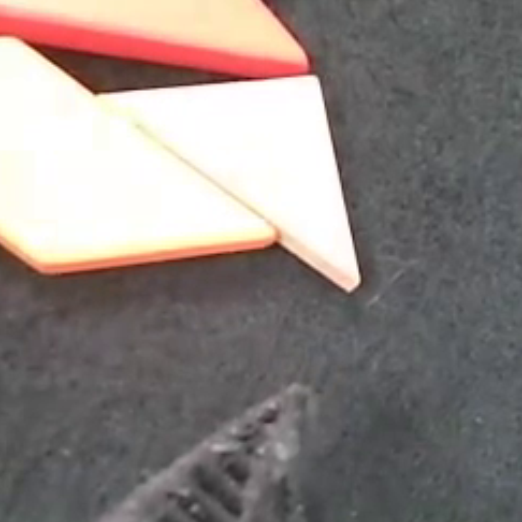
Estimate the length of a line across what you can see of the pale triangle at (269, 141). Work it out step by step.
Physical span ≈ 2.3 cm
Endpoints: (229, 192), (319, 80)
Apparent span = sqrt((319 - 229)^2 + (192 - 80)^2) = 144 px
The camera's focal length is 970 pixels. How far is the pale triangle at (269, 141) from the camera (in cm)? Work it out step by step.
Distance = focal length * physical span / apparent span = 970 * 2.3 / 144 = 15.5 cm
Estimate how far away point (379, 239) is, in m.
0.156
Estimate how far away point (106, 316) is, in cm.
14.2
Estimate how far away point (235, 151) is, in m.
0.147
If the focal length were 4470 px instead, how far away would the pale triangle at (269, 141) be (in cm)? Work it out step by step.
Distance = focal length * physical span / apparent span = 4470 * 2.3 / 144 = 71.4 cm
